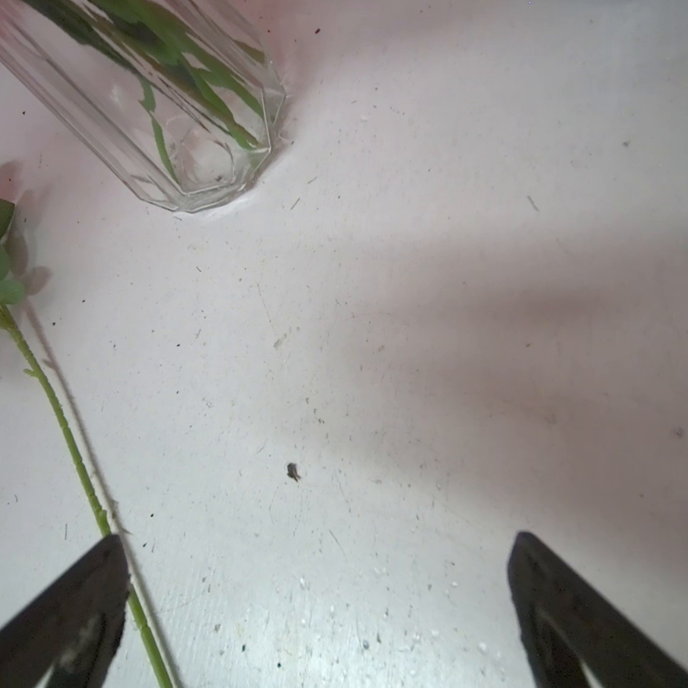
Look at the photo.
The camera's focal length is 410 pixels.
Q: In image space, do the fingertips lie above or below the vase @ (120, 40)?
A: In the picture, the fingertips are below the vase @ (120, 40).
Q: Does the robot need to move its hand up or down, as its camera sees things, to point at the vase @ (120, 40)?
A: Up, in the camera frame.
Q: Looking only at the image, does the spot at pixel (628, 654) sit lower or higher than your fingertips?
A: In the image, the spot at pixel (628, 654) appears lower than the fingertips.
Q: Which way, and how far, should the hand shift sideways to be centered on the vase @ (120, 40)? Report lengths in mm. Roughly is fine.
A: For the vase @ (120, 40): 89 mm to the left.
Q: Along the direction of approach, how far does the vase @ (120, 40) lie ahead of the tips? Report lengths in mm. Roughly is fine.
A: About 148 mm.
